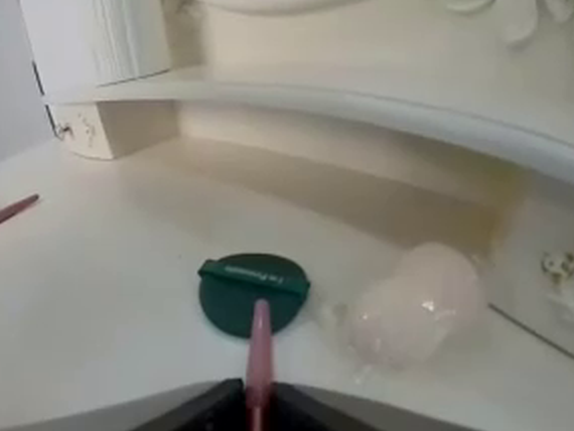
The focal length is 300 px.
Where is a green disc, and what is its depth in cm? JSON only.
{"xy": [250, 291], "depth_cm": 14.8}
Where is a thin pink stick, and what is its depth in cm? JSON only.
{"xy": [258, 341], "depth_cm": 12.4}
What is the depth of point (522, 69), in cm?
14.3
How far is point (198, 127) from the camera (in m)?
0.37
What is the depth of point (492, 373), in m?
0.11
